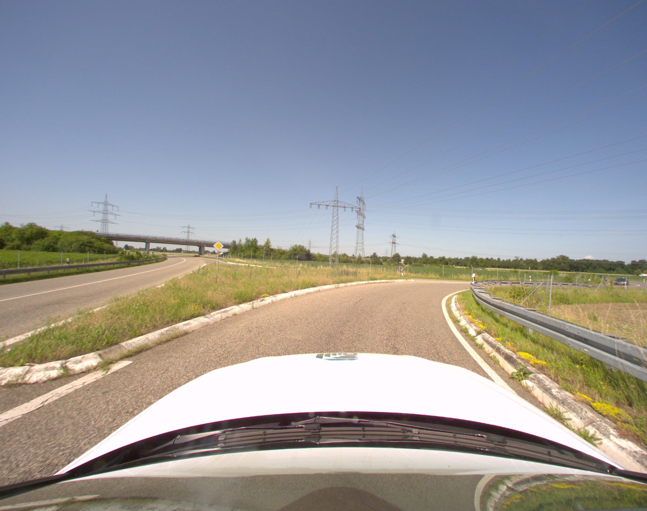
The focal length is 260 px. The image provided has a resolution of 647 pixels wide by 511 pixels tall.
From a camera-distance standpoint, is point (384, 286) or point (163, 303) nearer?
point (163, 303)

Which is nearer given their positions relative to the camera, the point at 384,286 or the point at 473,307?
the point at 473,307

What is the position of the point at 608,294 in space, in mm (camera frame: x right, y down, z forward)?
(25805, 3498, 22057)

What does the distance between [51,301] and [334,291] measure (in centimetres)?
1027

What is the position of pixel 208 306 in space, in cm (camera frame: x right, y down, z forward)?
(-286, 127, 649)

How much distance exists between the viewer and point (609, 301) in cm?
2148

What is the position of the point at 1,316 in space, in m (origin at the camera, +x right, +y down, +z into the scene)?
(-8.35, 1.56, 6.99)

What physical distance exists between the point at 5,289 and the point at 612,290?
1922 inches

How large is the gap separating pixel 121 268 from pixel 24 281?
51.7 ft

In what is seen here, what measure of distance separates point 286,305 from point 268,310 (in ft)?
2.94

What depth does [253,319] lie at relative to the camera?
6.15 m

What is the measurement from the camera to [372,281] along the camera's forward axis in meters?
18.1

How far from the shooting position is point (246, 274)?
1654cm

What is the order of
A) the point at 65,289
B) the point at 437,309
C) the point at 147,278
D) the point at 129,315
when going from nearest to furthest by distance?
the point at 129,315 < the point at 437,309 < the point at 65,289 < the point at 147,278

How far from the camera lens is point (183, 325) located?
17.1 ft

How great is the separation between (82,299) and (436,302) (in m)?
13.3

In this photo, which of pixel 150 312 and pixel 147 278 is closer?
pixel 150 312

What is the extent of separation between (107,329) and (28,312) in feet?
18.8

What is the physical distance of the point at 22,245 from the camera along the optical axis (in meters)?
80.6

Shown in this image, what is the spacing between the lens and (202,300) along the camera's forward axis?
6.31 metres

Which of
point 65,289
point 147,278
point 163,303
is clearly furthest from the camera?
point 147,278

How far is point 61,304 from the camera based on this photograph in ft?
28.2

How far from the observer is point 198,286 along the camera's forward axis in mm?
10100
